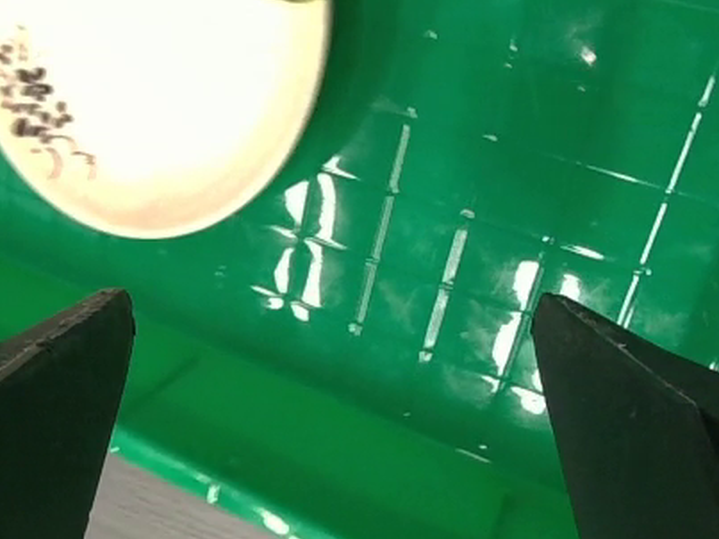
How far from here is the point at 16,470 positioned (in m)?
0.099

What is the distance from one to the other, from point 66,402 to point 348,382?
15.3 cm

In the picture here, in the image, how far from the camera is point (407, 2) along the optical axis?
0.212m

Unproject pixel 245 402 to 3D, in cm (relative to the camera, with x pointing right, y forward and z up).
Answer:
(-4.1, 25.1, -4.7)

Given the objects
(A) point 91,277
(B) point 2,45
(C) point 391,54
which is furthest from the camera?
(A) point 91,277

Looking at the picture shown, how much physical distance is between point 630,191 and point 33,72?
0.215 meters

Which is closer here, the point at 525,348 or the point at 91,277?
the point at 525,348

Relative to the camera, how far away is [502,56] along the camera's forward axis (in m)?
0.207

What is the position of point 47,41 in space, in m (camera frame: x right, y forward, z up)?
(-0.116, 0.251, 0.084)

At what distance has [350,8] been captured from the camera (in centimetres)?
21.8

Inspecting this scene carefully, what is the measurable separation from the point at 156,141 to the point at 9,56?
0.069 metres

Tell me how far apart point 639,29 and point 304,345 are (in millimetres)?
155

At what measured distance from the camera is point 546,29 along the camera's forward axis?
201 mm

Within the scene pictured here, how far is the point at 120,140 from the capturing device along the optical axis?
0.251 m

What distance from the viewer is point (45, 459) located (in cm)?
10.8

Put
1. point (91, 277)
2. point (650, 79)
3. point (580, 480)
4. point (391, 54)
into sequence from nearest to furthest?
point (580, 480)
point (650, 79)
point (391, 54)
point (91, 277)

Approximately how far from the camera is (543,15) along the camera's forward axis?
20.0cm

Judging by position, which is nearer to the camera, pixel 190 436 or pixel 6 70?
pixel 190 436

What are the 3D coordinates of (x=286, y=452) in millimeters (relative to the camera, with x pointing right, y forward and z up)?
(-24, 234, -60)

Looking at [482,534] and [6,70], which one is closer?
[482,534]

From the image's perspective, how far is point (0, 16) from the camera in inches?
9.81

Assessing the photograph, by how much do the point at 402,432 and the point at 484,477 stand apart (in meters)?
0.032

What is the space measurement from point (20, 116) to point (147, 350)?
10.0 centimetres
